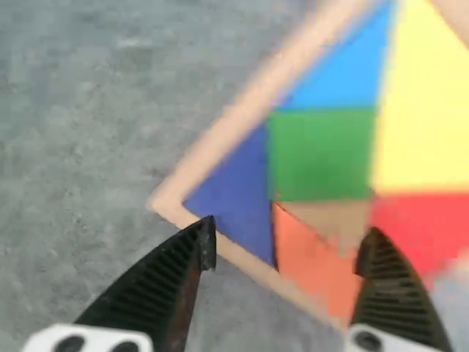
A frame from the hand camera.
<question>If a divider were set up midway between the green square and the yellow triangle, which compartment would the green square end up in, from the camera's view: right or left?</question>
<answer>left</answer>
<question>Would pushing the green square away from the yellow triangle send it rightward in this image?</question>
<answer>no</answer>
